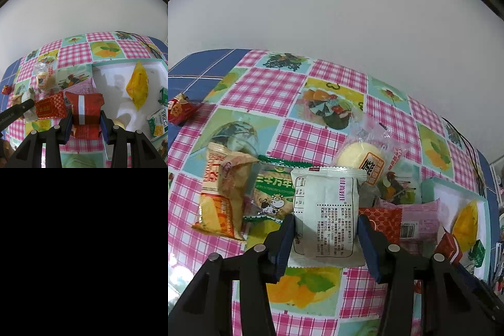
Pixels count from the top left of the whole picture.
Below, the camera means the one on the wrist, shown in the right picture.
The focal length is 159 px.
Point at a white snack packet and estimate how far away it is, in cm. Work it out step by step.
Location: (327, 215)
Opposite edges: (294, 216), (357, 217)
Size in pixels = sqrt((357 - 294)^2 + (217 - 216)^2) = 63 px
True size ≈ 4.7 cm
Depth = focal length * true size / size in pixels = 159 * 4.7 / 63 = 11.9 cm
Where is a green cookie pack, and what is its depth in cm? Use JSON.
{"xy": [271, 194], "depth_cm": 15.3}
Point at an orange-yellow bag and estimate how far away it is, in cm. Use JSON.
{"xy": [222, 196], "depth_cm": 12.2}
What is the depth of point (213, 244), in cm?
13.3
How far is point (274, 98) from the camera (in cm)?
22.5
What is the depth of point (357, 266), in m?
0.113
